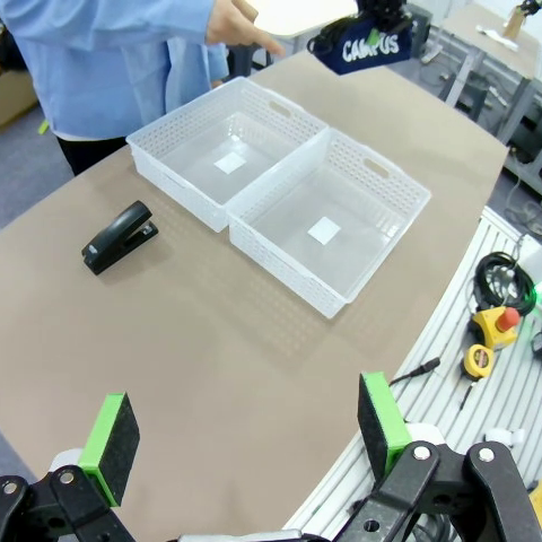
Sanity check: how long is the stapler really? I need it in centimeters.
11.9 cm
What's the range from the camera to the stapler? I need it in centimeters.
56.2 cm
